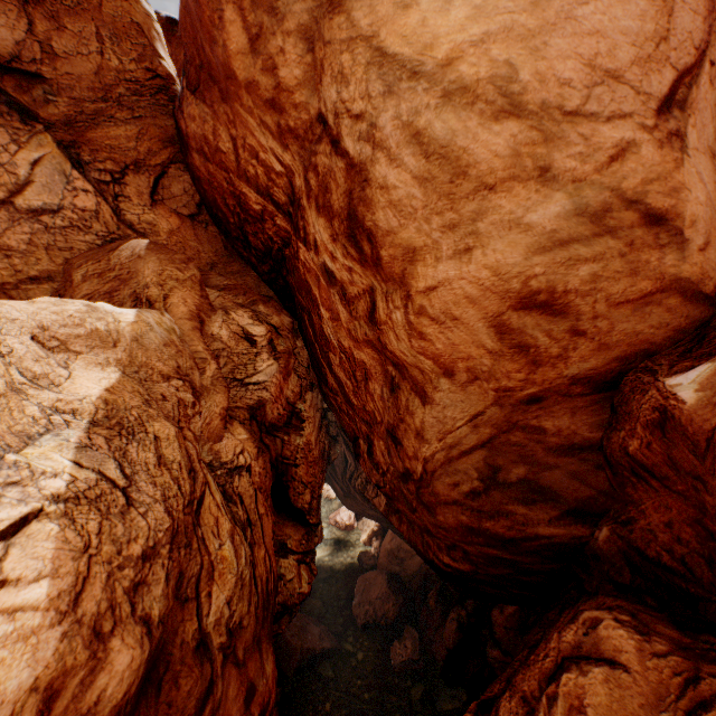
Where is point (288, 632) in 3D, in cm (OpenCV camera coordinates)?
(-439, 1726, 2250)

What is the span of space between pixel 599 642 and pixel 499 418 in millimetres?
4733

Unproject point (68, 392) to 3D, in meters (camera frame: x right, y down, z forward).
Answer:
(-5.55, 0.66, 6.88)

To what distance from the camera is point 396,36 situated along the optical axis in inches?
279

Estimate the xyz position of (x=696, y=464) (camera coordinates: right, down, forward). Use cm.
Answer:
(674, 213, 712)

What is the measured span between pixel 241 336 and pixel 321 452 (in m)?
6.39

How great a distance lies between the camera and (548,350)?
8.42m

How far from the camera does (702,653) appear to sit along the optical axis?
21.4 feet

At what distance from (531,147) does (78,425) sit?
9998mm

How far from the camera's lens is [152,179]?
50.2 feet

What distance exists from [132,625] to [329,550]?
101 feet

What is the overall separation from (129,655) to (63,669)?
73 centimetres

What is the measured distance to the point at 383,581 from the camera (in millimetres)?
25781

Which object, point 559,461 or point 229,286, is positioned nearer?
point 559,461

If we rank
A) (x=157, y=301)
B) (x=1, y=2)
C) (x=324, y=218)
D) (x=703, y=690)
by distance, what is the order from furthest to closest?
(x=1, y=2)
(x=157, y=301)
(x=324, y=218)
(x=703, y=690)

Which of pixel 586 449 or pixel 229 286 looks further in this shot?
pixel 229 286

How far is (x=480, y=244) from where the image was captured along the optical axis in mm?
7797

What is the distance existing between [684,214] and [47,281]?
1739 centimetres

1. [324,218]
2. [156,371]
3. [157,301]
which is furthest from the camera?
[157,301]

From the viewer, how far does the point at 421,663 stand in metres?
22.0

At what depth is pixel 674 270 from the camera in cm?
766

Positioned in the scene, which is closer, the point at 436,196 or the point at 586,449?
the point at 436,196

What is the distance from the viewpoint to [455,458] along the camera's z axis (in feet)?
32.9
